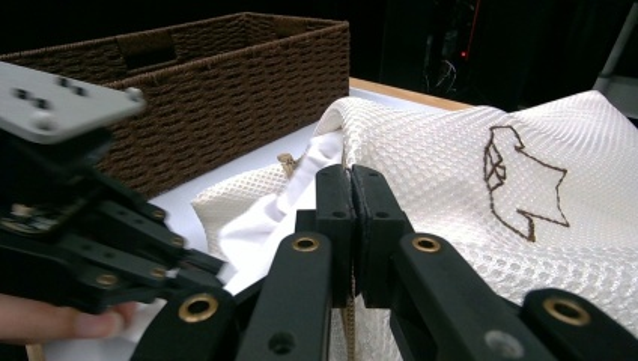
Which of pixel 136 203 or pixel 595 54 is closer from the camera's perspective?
pixel 136 203

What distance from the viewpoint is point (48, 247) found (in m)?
0.138

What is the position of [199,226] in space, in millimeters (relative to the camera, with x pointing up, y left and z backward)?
(-42, 109, -299)

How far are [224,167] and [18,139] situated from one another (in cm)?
25.9

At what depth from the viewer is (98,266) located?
14.9 centimetres

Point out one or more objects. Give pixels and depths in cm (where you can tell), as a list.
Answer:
- mesh bag (453, 172)
- white cloth (264, 218)
- basket (227, 83): 35.1 cm

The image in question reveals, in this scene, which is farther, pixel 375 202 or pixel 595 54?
pixel 595 54

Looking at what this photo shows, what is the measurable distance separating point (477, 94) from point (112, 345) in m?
1.783

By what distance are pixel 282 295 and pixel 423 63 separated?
1673mm

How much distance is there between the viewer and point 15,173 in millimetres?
126

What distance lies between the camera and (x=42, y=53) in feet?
1.454

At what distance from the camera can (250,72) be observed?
0.365 meters

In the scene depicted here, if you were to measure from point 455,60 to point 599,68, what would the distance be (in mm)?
619

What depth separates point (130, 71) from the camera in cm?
50.8

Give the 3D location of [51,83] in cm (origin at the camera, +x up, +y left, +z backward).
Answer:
(4.0, 10.9, -13.3)

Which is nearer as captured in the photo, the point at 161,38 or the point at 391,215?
the point at 391,215

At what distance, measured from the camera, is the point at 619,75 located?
1204mm

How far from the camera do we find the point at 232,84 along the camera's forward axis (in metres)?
0.355
